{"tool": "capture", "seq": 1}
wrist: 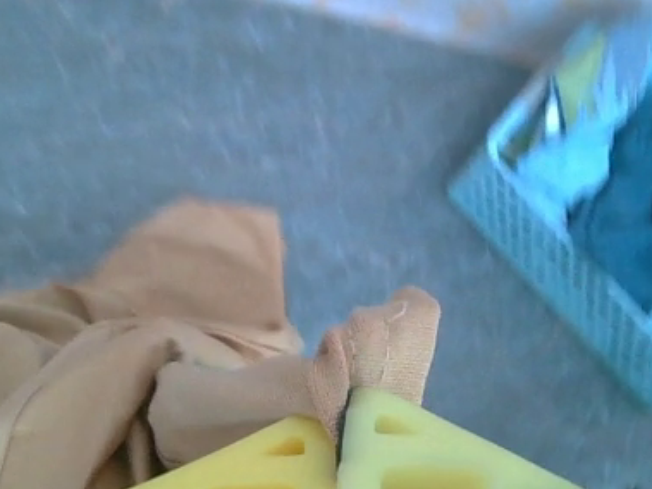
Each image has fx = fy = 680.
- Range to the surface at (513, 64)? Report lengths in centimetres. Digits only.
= 65.6
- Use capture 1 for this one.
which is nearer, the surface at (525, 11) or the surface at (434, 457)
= surface at (434, 457)
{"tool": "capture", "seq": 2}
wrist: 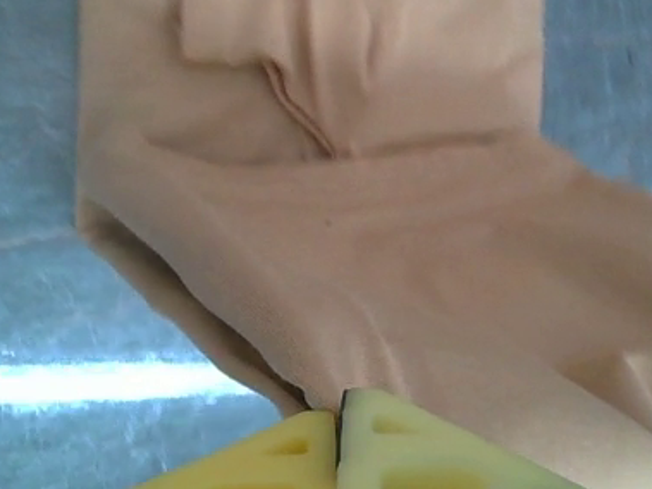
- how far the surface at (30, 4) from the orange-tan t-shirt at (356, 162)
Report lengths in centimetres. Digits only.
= 13.4
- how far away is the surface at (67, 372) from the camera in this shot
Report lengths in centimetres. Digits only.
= 25.4
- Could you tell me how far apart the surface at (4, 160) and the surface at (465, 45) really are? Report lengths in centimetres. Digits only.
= 20.2
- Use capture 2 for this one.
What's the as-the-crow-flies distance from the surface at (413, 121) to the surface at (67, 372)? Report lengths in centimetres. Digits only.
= 17.1
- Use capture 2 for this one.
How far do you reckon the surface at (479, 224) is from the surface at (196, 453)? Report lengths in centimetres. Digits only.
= 14.8
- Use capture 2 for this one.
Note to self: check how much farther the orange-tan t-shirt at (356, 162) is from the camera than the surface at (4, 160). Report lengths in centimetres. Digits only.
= 4.7
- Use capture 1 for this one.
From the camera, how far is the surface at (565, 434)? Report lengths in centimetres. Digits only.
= 55.8
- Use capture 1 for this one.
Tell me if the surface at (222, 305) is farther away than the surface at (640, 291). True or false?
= False.
